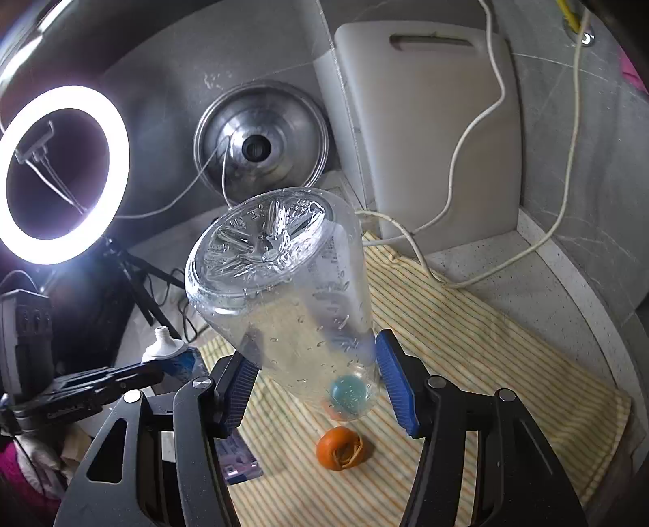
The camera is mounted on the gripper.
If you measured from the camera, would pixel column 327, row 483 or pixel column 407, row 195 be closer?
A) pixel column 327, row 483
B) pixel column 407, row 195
A)
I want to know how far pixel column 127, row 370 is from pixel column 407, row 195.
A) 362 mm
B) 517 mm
A)
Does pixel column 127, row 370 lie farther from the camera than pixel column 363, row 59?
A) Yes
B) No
B)
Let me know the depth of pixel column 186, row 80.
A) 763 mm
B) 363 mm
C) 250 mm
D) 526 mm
B)
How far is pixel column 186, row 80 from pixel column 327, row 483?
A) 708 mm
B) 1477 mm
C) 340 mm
A)
